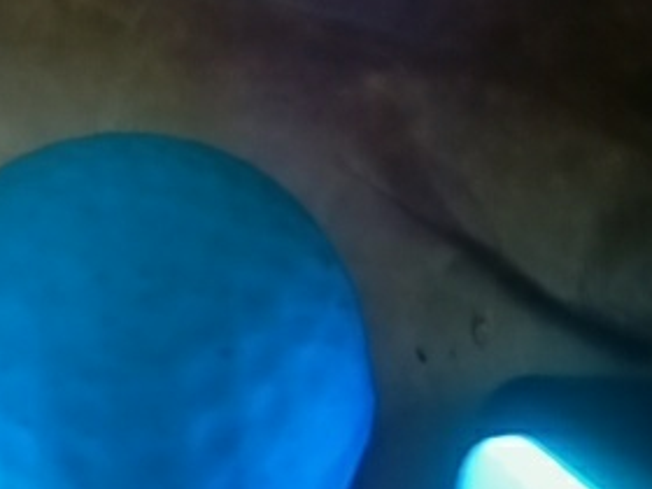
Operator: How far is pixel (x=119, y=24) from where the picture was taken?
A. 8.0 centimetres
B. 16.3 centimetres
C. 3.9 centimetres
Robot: A. 8.0 centimetres
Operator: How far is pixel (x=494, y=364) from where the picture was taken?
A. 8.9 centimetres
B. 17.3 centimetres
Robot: A. 8.9 centimetres
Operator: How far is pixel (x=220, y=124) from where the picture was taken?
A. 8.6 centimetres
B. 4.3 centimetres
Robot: A. 8.6 centimetres
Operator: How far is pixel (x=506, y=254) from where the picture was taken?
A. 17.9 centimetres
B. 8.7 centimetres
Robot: B. 8.7 centimetres
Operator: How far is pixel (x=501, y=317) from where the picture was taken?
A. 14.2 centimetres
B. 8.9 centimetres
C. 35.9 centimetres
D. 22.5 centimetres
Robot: B. 8.9 centimetres
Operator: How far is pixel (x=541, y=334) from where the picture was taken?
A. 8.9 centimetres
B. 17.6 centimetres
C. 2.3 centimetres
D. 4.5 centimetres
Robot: A. 8.9 centimetres
